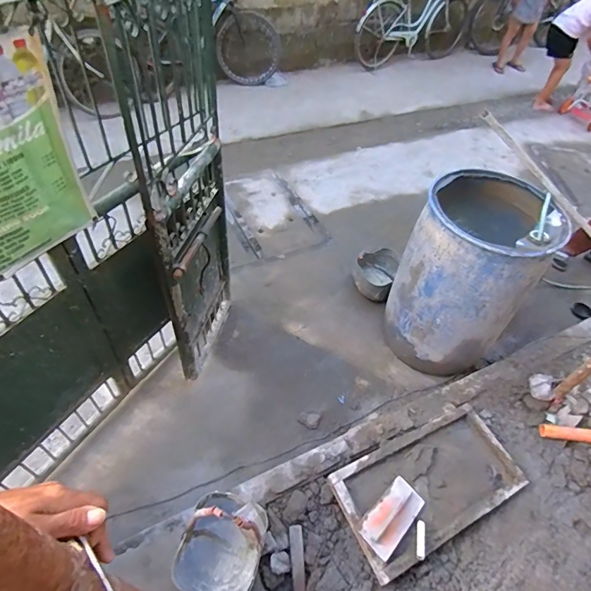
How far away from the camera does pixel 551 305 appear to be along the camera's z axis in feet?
7.518

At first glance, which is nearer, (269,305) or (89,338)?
(89,338)

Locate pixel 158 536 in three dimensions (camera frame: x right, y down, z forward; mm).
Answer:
(-473, 830, 1402)

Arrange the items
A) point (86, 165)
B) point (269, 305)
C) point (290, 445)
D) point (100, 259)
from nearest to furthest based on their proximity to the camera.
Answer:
point (86, 165) → point (100, 259) → point (290, 445) → point (269, 305)

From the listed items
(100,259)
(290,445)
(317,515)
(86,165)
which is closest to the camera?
(86,165)

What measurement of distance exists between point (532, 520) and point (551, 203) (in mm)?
1207

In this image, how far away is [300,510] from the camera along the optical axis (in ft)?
4.940

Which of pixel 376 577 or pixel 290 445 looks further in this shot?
pixel 290 445

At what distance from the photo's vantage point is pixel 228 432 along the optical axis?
1.769 m

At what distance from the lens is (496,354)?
205.8 cm

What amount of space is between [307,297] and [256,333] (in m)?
0.351

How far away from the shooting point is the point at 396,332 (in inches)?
76.81

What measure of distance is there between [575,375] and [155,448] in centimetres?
175.7

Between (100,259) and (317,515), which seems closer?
(100,259)

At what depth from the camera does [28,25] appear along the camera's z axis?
0.859 meters

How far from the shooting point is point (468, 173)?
172.8cm

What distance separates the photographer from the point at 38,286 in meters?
1.170

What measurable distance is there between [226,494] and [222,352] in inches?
29.67

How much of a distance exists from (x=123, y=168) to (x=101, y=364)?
754 millimetres

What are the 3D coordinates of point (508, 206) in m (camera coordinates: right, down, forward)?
(0.874, -0.367, 1.672)

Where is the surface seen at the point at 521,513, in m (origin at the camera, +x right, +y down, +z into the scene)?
(0.866, 0.833, 1.558)

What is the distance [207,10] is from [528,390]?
196.0cm

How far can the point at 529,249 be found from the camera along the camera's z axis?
1416 millimetres
